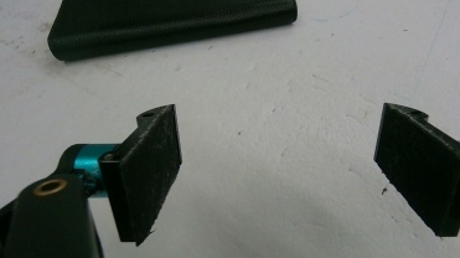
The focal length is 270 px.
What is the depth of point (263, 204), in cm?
13.4
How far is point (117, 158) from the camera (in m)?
0.07
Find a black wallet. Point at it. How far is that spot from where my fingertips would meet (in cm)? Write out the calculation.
Where the fingertips would meet: at (277, 150), depth ~ 11.2 cm
Black wallet: at (113, 19), depth ~ 20.1 cm
Forward = object depth - fingertip depth = 20.1 - 11.2 = 8.9 cm
Right of the fingertips ~ -11.6 cm
Down from the fingertips ~ -9.4 cm
Distance = sqrt(forward**2 + right**2 + down**2) = sqrt(8.9**2 + (-11.6)**2 + (-9.4)**2) = 17.4 cm
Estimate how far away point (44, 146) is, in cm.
15.8
